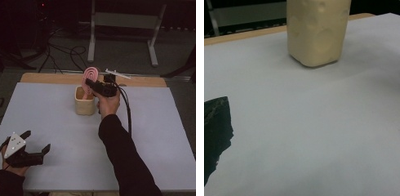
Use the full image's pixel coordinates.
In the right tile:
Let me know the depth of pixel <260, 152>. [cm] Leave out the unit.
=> 18.0
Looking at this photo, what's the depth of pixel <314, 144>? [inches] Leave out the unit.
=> 7.5
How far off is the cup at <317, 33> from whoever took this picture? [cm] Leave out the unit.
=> 26.6
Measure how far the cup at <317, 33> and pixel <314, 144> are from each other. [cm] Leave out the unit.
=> 16.6
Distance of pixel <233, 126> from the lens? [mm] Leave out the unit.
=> 205
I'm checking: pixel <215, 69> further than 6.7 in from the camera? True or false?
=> true
